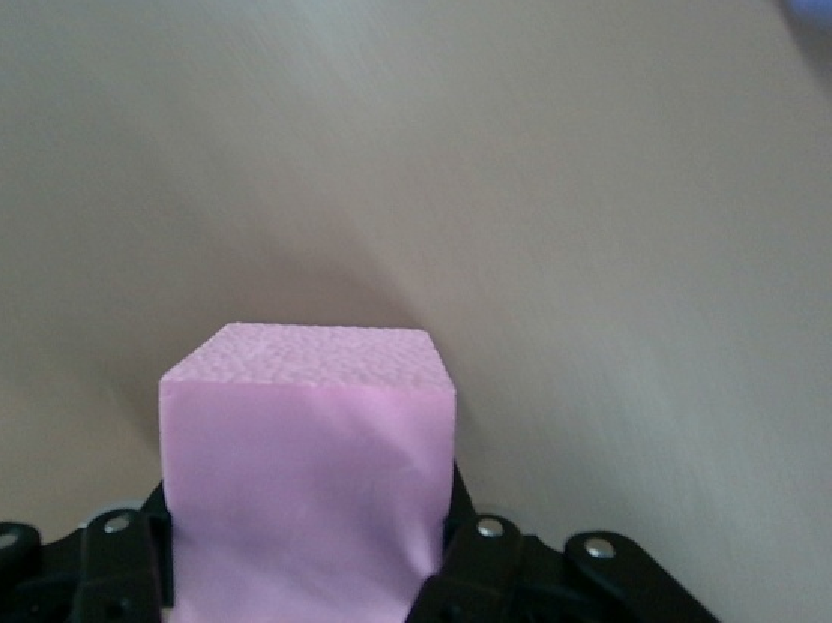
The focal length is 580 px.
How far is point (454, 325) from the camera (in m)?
0.172
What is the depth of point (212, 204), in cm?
17.2
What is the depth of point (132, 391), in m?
0.179
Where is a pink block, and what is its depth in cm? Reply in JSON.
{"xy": [310, 449], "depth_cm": 11.2}
